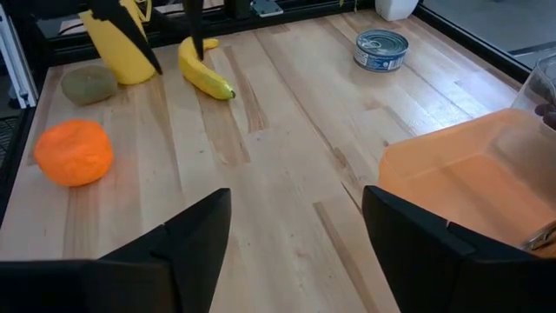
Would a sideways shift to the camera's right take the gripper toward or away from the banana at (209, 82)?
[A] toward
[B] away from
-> B
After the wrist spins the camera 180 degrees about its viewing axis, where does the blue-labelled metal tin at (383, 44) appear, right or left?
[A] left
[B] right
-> A
